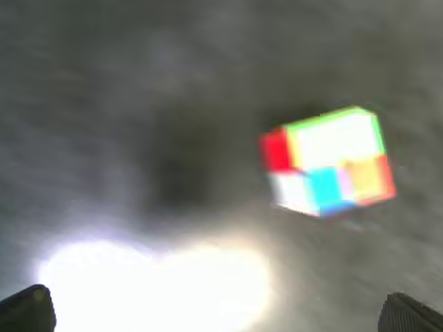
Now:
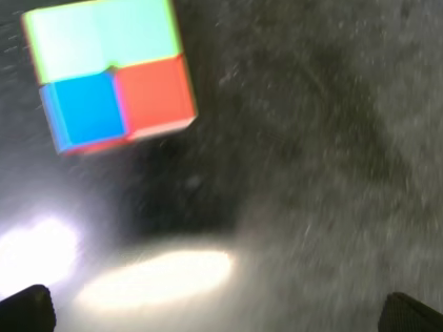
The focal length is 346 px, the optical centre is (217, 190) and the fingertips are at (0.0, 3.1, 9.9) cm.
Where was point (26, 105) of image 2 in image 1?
[257, 184]
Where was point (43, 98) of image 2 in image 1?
[272, 179]
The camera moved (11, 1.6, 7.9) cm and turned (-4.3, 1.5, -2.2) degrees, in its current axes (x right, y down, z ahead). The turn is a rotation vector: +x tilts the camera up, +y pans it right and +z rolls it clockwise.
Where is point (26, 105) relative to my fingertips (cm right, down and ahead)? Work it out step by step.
In image 1: (257, 184)
Lens distortion: small
With the camera's turn undone = (257, 184) rotated by (4.3, -1.5, 2.2) degrees = (249, 159)
Parallax in x = 249 - 26 = 223 px
Pixels from centre = 249 - 217 = 32 px
Depth = (focal length · move right - pixels from centre · move ahead) / parallax = (346 · 11 - 32 · 7.9) / 223 = (3806 - 252.8) / 223 = 3553.2 / 223 = 15.9 cm
Right of the camera = (x - centre x) · depth / focal length = (26 - 217) · 15.9 / 346 = -8.8 cm
Down from the camera = (y - centre y) · depth / focal length = (105 - 190) · 15.9 / 346 = -3.9 cm
Offset = (right, down, depth) - fingertips = (-8.8, -3.9, 15.9) - (0.0, 3.1, 9.9) = (-8.8, -7.0, 6.0) cm
Would closing now pinch that exact spot? no
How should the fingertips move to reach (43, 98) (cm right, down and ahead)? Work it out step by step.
In image 1: (272, 179)
Lens distortion: small
With the camera's turn undone = (272, 179) rotated by (4.3, -1.5, 2.2) degrees = (264, 155)
Parallax in x = 264 - 43 = 221 px
Pixels from centre = 264 - 217 = 47 px
Depth = (focal length · move right - pixels from centre · move ahead) / parallax = (346 · 11 - 47 · 7.9) / 221 = (3806 - 371.3) / 221 = 3434.7 / 221 = 15.5 cm
Right of the camera = (x - centre x) · depth / focal length = (43 - 217) · 15.5 / 346 = -7.8 cm
Down from the camera = (y - centre y) · depth / focal length = (98 - 190) · 15.5 / 346 = -4.1 cm
Offset = (right, down, depth) - fingertips = (-7.8, -4.1, 15.5) - (0.0, 3.1, 9.9) = (-7.8, -7.2, 5.6) cm
Would closing now pinch that exact spot? no
